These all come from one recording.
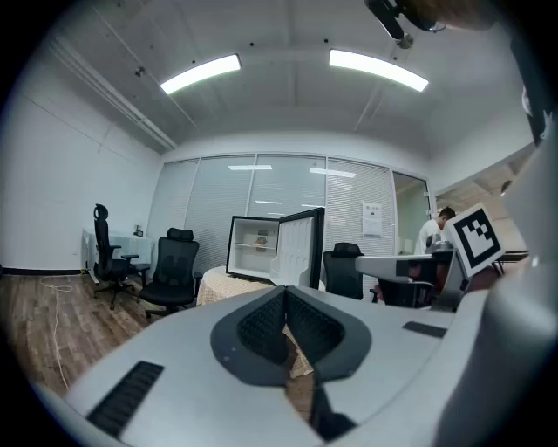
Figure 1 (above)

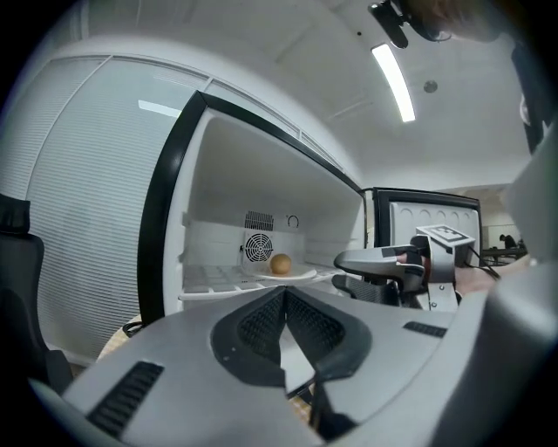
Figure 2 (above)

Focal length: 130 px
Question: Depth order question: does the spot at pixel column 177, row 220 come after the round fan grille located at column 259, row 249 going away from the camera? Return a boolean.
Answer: False

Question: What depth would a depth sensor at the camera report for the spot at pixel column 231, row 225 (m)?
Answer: 0.31

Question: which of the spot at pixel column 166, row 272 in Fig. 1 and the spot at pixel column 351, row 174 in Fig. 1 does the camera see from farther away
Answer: spot at pixel column 351, row 174 in Fig. 1

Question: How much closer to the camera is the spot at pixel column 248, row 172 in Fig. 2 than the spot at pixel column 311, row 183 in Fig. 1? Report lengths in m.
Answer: 1.60

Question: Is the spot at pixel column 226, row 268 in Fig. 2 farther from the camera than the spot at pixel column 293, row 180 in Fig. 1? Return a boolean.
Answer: False

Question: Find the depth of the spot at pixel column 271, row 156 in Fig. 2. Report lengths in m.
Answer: 0.18

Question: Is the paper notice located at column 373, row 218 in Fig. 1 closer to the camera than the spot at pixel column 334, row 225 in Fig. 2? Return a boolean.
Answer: False

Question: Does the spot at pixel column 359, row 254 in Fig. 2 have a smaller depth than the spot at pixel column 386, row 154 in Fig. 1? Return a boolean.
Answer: True

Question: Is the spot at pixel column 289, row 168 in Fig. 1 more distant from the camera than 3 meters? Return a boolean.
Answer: False

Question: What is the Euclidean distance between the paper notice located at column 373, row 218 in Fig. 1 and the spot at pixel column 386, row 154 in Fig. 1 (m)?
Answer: 1.24

